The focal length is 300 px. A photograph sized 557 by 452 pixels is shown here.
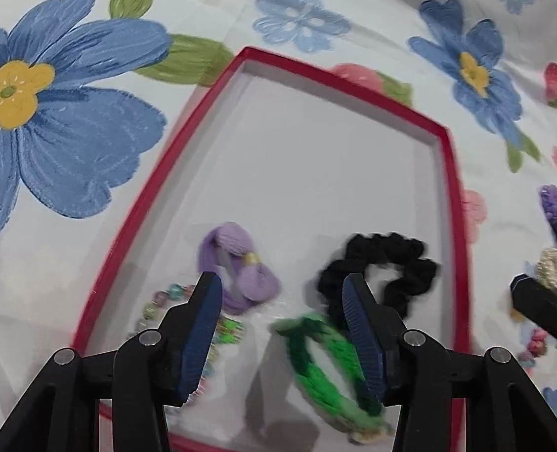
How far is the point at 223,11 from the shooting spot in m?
0.260

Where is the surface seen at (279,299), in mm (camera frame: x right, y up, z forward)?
(0, -42, 169)

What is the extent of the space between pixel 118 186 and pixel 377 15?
0.381m

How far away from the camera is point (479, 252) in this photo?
236 millimetres

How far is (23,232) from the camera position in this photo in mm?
130

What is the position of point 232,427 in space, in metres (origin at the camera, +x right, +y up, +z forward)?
(-0.024, -0.104, 0.131)

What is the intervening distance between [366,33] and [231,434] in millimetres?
407

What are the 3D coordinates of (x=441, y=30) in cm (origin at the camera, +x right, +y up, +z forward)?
(25.9, 30.4, 35.8)

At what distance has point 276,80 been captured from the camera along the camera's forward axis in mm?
252

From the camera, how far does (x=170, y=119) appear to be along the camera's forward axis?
7.67 inches

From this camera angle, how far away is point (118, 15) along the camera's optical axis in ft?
0.688

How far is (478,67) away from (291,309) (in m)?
0.499

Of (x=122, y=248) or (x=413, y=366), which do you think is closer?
(x=413, y=366)

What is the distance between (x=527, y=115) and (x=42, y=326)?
0.721 metres

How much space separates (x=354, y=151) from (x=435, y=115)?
0.461ft

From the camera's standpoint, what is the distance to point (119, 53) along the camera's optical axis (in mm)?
197

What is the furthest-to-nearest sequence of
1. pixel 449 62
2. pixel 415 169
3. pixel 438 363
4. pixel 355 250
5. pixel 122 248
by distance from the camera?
1. pixel 449 62
2. pixel 415 169
3. pixel 355 250
4. pixel 122 248
5. pixel 438 363

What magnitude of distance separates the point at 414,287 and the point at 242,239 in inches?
4.21

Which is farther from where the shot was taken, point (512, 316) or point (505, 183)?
point (505, 183)

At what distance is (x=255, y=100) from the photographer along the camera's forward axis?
0.235 meters

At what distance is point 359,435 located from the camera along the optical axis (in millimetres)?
135

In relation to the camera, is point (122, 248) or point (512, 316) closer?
point (122, 248)

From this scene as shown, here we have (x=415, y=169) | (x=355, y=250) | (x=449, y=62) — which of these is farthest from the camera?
(x=449, y=62)
